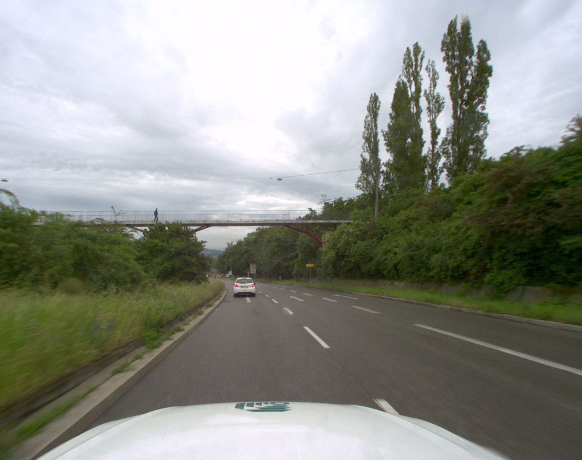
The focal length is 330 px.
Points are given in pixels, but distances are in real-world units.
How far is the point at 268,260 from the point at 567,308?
201ft

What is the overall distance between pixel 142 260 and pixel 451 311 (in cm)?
1767

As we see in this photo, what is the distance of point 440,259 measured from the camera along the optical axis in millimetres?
17527

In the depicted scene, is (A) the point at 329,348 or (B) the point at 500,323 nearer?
(A) the point at 329,348

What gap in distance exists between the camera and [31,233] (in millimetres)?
9614

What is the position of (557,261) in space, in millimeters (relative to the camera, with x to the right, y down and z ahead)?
(9398, 1178, 12877)

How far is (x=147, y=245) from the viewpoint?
2026cm

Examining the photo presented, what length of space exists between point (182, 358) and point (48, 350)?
2.63m

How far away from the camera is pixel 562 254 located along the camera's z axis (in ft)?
41.3

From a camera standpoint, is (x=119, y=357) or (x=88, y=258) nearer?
(x=119, y=357)

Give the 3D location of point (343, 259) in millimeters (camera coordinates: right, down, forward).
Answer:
(5001, 2921, 33519)

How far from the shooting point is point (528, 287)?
13.4 m

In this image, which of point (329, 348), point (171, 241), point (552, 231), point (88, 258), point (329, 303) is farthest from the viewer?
point (171, 241)

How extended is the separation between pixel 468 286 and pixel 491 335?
883 cm

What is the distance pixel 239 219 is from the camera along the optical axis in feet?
146

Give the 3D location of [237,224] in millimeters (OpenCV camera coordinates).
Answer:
(-6784, -644, 41073)

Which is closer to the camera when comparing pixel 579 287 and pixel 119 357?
pixel 119 357

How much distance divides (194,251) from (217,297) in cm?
386

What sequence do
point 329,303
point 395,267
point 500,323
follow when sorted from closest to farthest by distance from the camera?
point 500,323, point 329,303, point 395,267

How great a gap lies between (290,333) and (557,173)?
438 inches

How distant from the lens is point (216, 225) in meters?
41.8

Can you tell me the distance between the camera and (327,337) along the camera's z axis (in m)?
8.00

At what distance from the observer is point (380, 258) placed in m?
25.9
